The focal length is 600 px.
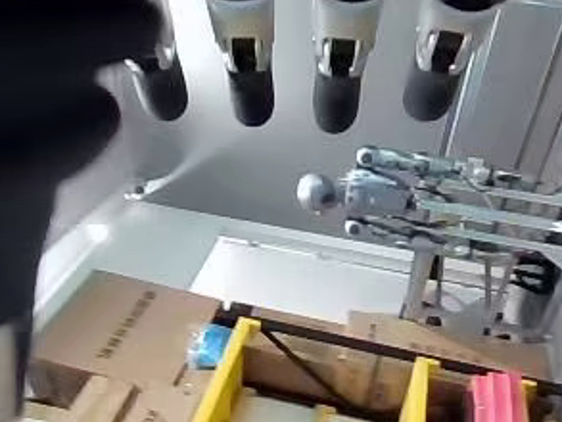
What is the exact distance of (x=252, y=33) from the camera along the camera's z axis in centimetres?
16.0

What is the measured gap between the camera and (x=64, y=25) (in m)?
0.062

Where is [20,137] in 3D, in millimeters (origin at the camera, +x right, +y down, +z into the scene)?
(-29, -8, 67)

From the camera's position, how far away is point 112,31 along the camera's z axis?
0.066 meters

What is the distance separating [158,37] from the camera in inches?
2.96

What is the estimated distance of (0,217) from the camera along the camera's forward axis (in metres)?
0.074

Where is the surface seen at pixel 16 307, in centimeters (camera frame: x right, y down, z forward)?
(-4.0, 1.5, 8.9)

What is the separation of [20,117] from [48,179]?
11mm

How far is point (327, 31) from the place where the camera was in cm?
16.1

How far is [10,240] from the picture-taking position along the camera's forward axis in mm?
78

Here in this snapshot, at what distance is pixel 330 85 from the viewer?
198 mm

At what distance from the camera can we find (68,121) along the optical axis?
0.228 feet

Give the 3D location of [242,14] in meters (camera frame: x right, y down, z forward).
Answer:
(-0.009, -0.045, 0.140)
